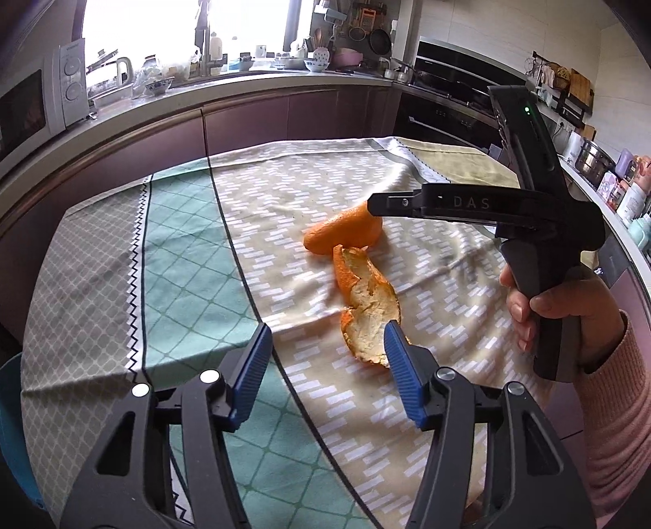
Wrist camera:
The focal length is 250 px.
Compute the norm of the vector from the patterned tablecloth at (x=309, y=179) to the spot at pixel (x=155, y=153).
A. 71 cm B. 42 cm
B
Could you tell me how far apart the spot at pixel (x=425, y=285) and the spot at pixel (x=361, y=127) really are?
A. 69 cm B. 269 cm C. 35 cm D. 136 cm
D
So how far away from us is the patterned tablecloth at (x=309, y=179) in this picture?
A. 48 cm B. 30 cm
B
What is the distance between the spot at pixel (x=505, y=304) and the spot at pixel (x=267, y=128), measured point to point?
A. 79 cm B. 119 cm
A
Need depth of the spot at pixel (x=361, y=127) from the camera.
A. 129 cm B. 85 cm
A
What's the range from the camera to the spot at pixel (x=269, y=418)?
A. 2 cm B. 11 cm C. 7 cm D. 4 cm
B
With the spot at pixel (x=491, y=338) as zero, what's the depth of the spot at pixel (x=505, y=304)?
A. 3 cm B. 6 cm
A
